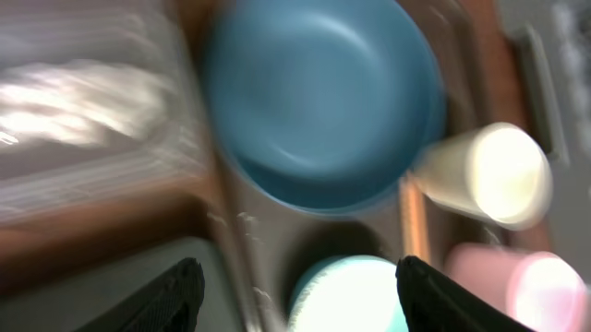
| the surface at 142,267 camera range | 24.6 cm |
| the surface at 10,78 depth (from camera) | 22.8 cm |
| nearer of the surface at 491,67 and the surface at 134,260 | The surface at 134,260 |
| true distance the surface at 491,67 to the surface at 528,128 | 8.8 cm |
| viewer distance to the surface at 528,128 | 36.1 cm |
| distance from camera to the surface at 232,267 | 26.4 cm |
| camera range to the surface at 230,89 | 25.7 cm |
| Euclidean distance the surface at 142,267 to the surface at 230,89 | 16.6 cm |
